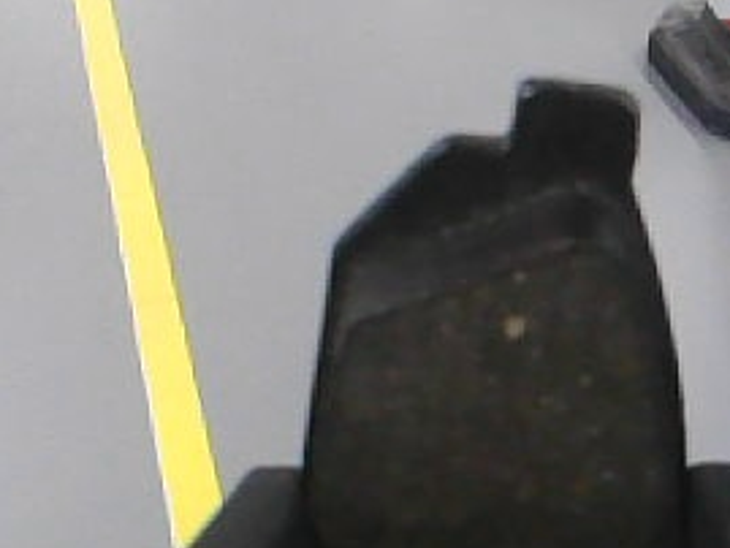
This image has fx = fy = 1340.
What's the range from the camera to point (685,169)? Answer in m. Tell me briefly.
Maybe 1.9 m.
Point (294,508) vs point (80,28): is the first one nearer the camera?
Yes
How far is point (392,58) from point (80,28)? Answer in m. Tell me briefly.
About 0.5 m apart.
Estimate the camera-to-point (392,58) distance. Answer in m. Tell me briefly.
Roughly 2.1 m from the viewpoint.
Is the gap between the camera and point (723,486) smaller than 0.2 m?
Yes
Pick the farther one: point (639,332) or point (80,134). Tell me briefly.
Point (80,134) is further.
